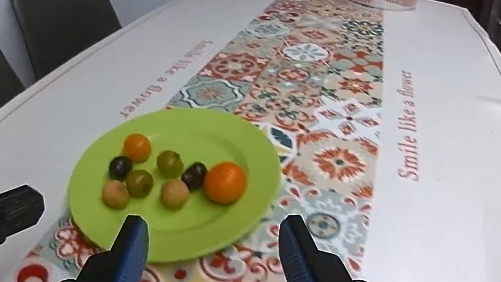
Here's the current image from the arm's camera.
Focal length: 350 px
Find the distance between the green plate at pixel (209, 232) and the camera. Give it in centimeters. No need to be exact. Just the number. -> 29
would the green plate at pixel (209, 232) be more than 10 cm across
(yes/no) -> Yes
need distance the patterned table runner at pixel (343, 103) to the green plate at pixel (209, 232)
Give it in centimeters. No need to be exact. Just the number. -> 28
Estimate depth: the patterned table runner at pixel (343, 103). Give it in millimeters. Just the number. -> 453
